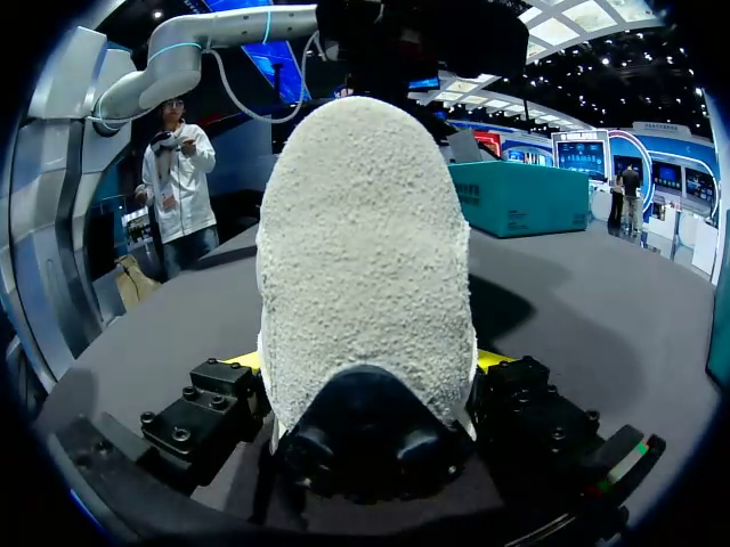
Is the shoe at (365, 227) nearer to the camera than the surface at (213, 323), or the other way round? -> the shoe at (365, 227)
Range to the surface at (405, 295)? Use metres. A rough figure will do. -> approximately 0.07m
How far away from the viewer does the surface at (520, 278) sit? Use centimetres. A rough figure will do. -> approximately 24cm
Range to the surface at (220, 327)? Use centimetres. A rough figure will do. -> approximately 19cm
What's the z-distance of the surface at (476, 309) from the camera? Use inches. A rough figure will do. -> approximately 8in
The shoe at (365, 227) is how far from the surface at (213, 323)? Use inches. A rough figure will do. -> approximately 8in
